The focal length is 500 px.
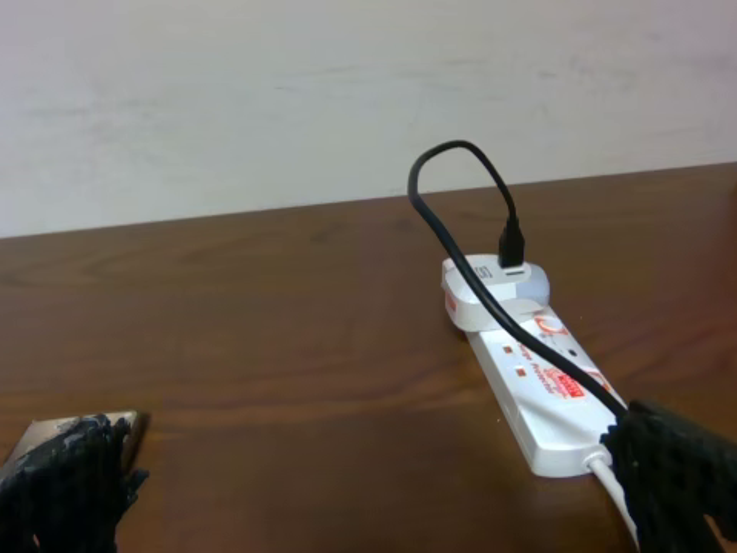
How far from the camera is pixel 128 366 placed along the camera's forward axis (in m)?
0.374

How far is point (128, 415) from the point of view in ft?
1.082

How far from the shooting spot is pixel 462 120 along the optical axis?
0.581 meters

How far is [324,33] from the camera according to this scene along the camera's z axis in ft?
1.699

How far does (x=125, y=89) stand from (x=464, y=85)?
369 millimetres

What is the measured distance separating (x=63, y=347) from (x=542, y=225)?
1.528ft

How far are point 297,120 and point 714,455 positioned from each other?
54.1 centimetres

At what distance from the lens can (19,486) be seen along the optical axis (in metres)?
0.067

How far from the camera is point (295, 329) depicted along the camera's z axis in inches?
15.82

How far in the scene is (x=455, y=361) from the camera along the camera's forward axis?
0.359 meters

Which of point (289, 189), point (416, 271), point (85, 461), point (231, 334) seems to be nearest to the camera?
point (85, 461)

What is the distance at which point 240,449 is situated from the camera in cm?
30.2

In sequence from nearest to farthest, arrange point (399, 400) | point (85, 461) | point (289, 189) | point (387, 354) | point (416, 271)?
point (85, 461)
point (399, 400)
point (387, 354)
point (416, 271)
point (289, 189)

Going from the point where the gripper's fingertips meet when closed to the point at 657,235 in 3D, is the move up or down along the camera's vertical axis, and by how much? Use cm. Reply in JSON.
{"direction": "up", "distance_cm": 7.5}

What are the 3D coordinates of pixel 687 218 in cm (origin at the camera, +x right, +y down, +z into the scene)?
(33.1, -6.0, 52.4)

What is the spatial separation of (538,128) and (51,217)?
588mm

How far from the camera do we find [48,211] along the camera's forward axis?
573 millimetres

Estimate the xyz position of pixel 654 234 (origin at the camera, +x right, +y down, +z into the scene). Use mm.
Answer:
(284, -42, 499)

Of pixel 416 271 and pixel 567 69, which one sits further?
pixel 567 69

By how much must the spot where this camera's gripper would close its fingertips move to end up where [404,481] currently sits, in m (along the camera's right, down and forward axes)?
(0.023, 0.079, 0.182)

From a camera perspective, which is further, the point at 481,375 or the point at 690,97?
the point at 690,97

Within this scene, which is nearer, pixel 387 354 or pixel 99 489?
pixel 99 489

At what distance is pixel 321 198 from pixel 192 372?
0.303 metres

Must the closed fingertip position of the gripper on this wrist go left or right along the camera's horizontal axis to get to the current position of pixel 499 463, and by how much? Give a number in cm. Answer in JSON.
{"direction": "right", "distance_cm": 7.7}

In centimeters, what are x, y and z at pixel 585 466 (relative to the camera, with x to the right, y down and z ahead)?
(11.5, 10.1, 26.7)

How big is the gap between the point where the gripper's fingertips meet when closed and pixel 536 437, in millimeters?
206

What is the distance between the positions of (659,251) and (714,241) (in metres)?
0.059
